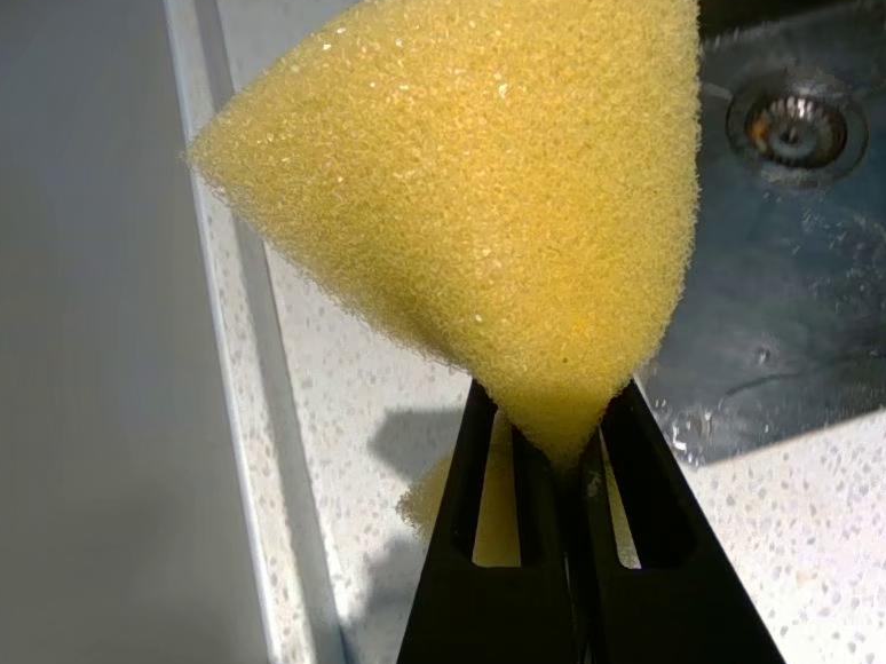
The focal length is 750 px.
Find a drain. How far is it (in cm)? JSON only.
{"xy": [793, 120], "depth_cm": 64.1}
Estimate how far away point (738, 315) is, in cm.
59.0
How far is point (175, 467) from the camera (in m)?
0.368
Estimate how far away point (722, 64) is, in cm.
66.7
